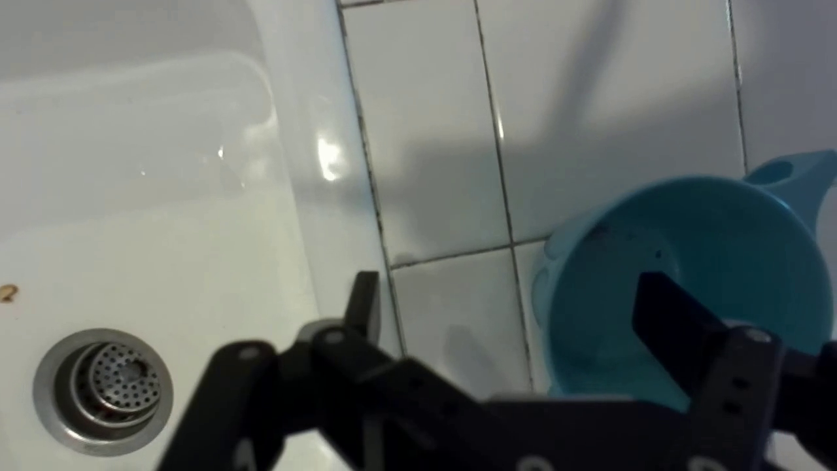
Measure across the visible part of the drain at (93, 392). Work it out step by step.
Actual span ≈ 11.2 cm
Opposite edges: (33, 392), (172, 392)
Apparent span = 172 - 33 = 139 px
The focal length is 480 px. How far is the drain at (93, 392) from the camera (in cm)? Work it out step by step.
Depth = focal length · actual span / apparent span = 480 · 11.2 / 139 = 38.7 cm
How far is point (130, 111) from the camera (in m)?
0.375
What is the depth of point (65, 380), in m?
0.404
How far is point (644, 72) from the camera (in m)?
0.211
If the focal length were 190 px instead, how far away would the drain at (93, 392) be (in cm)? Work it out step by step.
Depth = focal length · actual span / apparent span = 190 · 11.2 / 139 = 15.3 cm
